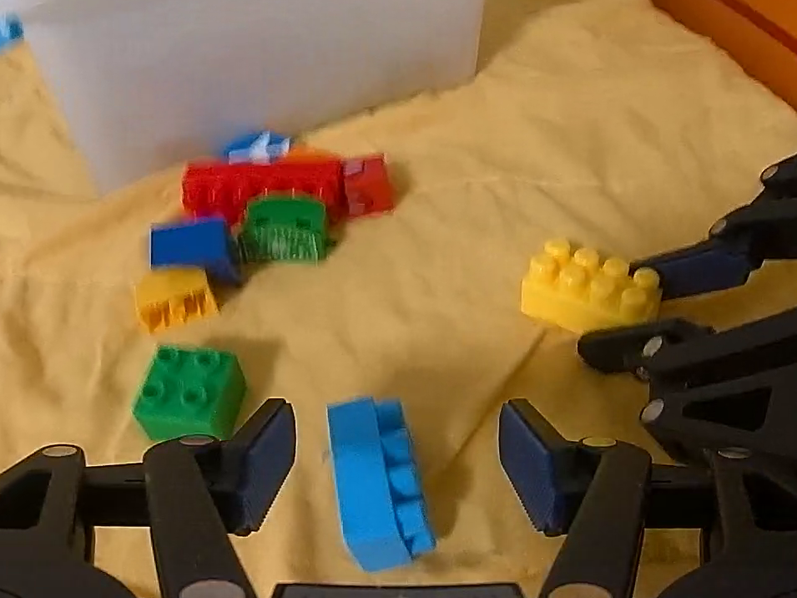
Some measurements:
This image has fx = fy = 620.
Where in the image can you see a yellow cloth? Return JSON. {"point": [562, 146]}
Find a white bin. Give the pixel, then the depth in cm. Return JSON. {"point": [261, 12], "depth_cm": 26.1}
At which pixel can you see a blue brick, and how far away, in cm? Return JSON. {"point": [377, 481], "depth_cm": 15.7}
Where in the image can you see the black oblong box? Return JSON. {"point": null}
